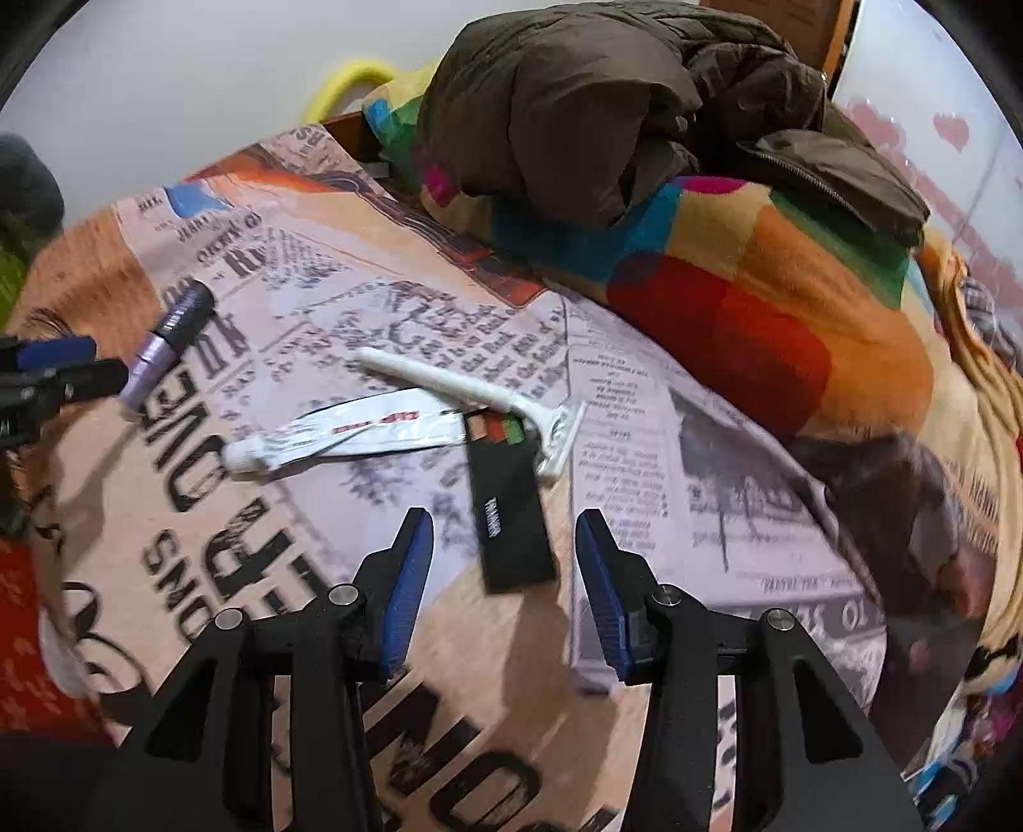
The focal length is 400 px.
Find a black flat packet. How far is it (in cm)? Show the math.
Pixel: (511, 512)
Opposite edges: (473, 504), (539, 494)
Apparent span = sqrt((539 - 473)^2 + (504 - 494)^2) = 67 px
Physical span ≈ 2.5 cm
Depth = focal length * physical span / apparent span = 400 * 2.5 / 67 = 14.9 cm
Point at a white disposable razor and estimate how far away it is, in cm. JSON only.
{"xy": [473, 397], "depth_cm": 16.0}
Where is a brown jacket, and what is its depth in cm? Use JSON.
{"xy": [608, 96], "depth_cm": 13.6}
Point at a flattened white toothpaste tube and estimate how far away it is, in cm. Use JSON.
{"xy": [345, 436], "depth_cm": 15.3}
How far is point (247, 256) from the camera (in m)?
0.231
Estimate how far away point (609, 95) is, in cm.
13.6
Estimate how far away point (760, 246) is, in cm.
20.3
